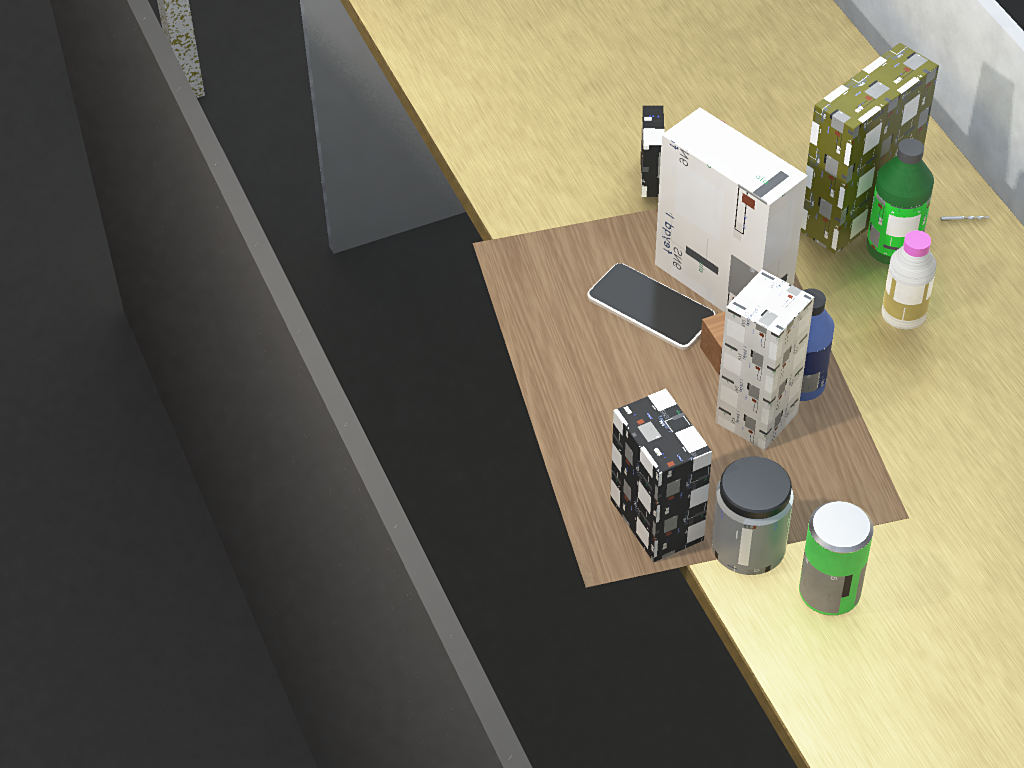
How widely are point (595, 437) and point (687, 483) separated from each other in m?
0.22

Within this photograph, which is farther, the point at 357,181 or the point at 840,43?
the point at 357,181

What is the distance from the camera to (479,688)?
161.2 centimetres

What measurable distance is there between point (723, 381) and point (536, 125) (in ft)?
1.81

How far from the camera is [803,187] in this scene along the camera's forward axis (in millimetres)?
2315

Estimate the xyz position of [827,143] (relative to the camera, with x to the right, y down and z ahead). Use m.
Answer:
(0.370, -0.282, 2.415)

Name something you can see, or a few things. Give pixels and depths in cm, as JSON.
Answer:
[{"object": "jar", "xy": [752, 515], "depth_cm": 213.4}, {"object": "box", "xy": [763, 358], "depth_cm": 222.0}]

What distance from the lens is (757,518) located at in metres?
2.14

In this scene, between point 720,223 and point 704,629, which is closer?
point 720,223

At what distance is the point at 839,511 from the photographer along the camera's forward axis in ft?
6.95

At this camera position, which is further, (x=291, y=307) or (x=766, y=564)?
(x=766, y=564)

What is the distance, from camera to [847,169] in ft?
7.92

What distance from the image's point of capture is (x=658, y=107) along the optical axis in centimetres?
257.0

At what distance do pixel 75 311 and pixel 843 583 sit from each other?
1697 mm

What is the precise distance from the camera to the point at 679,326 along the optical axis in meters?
2.44

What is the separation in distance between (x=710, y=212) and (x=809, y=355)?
0.20 meters

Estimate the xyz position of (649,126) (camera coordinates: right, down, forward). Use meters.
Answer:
(0.170, -0.319, 2.548)

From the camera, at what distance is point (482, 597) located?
302.8 cm
